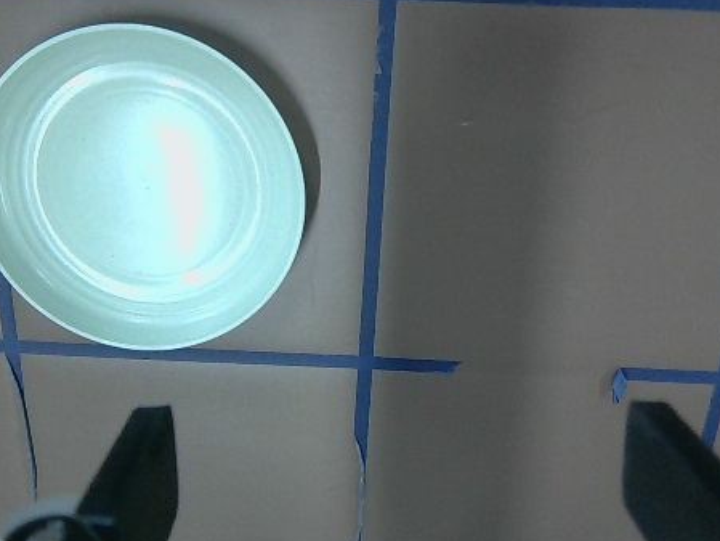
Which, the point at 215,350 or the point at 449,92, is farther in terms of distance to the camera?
the point at 215,350

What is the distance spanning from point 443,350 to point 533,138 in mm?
148

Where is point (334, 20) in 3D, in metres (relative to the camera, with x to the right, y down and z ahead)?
(-0.014, -0.141, 0.417)

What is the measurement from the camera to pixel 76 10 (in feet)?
1.361

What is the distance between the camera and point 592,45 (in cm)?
42.2

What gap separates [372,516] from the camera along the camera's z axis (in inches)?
21.48

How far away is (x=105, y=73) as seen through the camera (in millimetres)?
419

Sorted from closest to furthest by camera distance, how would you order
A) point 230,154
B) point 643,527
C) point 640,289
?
point 643,527 < point 230,154 < point 640,289

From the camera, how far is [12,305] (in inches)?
19.03

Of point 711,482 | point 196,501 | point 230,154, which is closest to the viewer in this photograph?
point 711,482

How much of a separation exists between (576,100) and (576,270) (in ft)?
0.350

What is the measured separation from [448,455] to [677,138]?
255 mm

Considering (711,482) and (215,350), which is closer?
(711,482)

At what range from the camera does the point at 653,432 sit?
134 mm

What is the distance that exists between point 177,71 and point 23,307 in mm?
190

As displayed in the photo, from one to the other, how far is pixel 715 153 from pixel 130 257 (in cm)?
35.8

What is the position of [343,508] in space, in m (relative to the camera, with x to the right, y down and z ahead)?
(-0.012, 0.169, 0.543)

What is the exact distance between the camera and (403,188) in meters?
0.453

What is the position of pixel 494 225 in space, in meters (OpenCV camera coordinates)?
(0.083, -0.028, 0.462)

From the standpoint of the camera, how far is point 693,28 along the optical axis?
1.371 feet

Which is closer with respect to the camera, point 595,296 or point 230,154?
point 230,154

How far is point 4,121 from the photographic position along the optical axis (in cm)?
42.2

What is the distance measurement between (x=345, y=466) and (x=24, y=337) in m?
0.233
